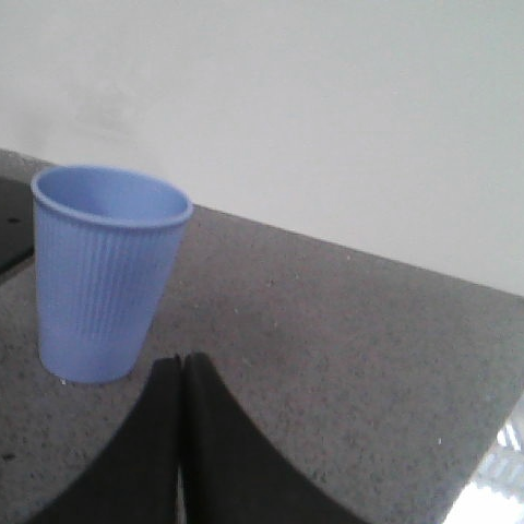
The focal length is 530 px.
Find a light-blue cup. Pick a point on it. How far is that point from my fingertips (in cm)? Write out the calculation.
Where the fingertips would meet: pixel (188, 395), depth: about 11.7 cm
Light-blue cup: pixel (109, 223), depth: about 23.2 cm
Forward = object depth - fingertip depth = 23.2 - 11.7 = 11.5 cm
Right of the fingertips: about -3.4 cm
Down from the fingertips: about -4.4 cm
Distance = sqrt(forward^2 + right^2 + down^2) = sqrt(11.5^2 + (-3.4)^2 + (-4.4)^2) = 12.8 cm
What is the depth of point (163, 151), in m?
0.571
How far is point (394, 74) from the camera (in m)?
0.487
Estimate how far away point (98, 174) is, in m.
0.303
